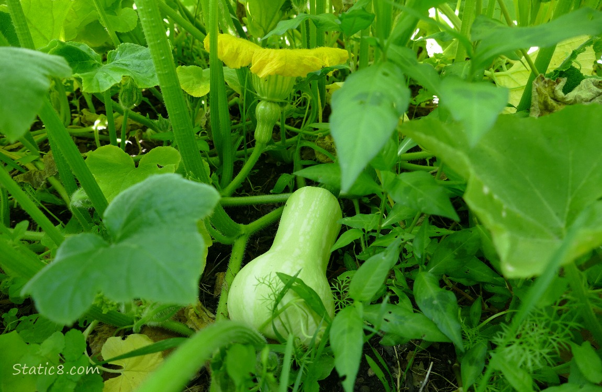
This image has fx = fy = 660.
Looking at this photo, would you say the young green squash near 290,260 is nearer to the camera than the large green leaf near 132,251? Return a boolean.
false
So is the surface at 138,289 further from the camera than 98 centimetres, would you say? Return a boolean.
false
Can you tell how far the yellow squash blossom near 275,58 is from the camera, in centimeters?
I'd estimate 66.7 centimetres.
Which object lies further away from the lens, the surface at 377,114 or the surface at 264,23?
I think the surface at 264,23.
